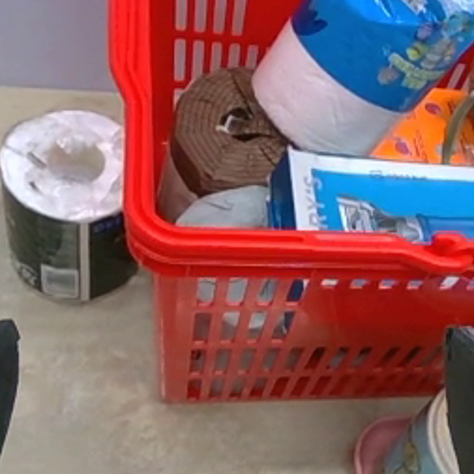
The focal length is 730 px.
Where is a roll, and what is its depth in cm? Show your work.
Pixel: (59, 158)
Edges: (57, 113), (76, 299)
Size in the image = sqrt((76 - 57)**2 + (299 - 113)**2) = 187 px
Real size ~ 13.4 cm
Distance from the camera = focal length * real size / size in the image = 730 * 13.4 / 187 = 52.3 cm
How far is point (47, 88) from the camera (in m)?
0.672
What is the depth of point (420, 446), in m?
0.419
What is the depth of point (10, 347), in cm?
14.4
